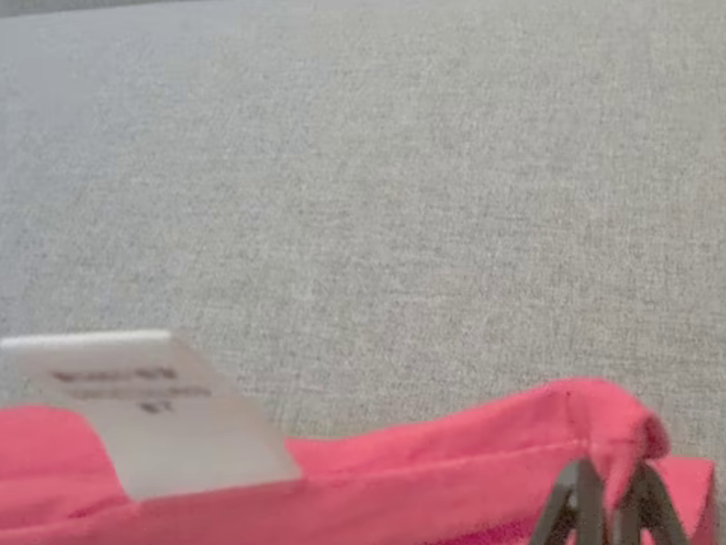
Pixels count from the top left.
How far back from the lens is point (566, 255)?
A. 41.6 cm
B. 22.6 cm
B

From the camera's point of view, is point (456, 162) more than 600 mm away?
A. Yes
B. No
B

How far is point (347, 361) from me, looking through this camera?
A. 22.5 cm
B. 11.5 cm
A

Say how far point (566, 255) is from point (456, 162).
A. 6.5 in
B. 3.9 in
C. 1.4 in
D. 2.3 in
D

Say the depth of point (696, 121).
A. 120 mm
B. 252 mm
B

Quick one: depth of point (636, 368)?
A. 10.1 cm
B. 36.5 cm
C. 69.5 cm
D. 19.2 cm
D

